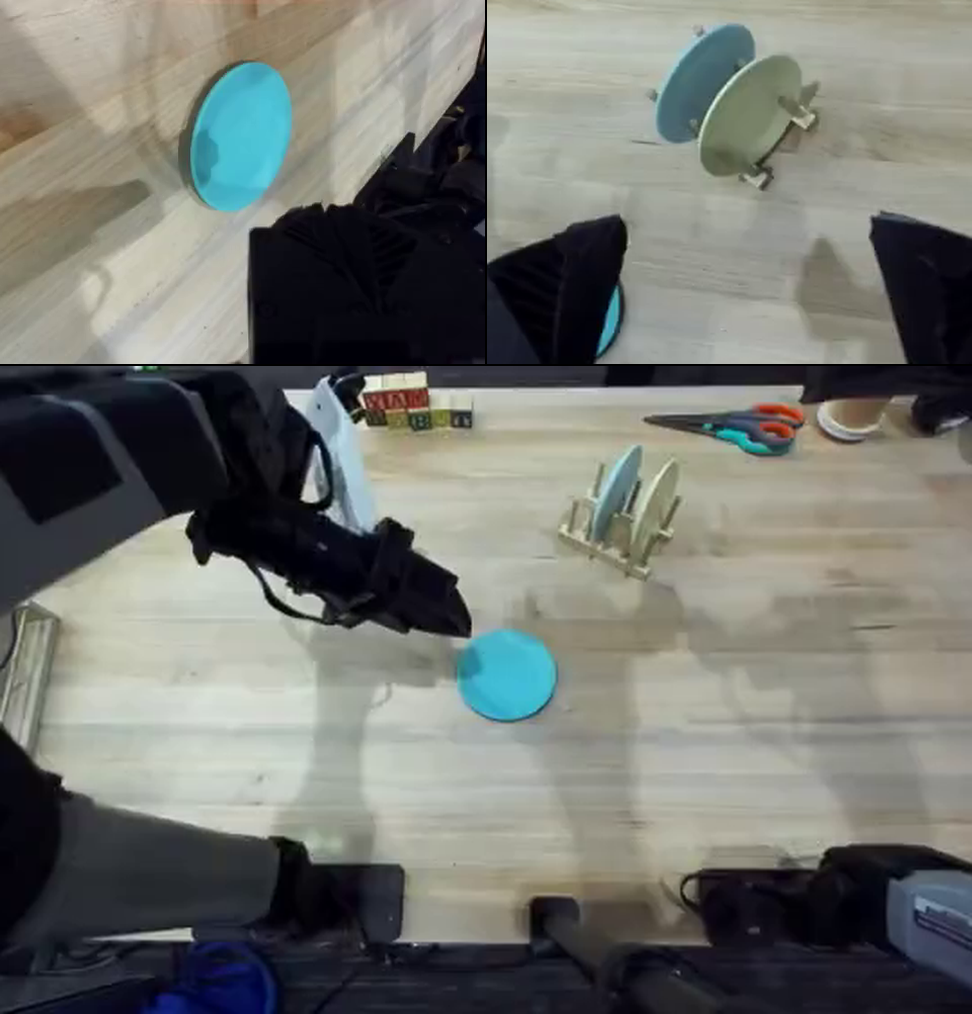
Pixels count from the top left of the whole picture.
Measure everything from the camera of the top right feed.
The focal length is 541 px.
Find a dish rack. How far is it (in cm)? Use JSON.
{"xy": [768, 153], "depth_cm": 49.2}
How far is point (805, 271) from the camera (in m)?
0.48
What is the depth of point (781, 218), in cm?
48.9
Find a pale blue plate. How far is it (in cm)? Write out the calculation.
Position in the image: (696, 79)
Endpoints: (658, 133), (739, 25)
Size in the image = √((739 − 658)² + (133 − 25)²) = 135 px
Real size ≈ 10.6 cm
Depth = focal length × real size / size in the image = 541 × 10.6 / 135 = 42.5 cm
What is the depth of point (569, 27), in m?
0.57
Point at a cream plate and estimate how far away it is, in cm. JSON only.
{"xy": [746, 114], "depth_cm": 43.5}
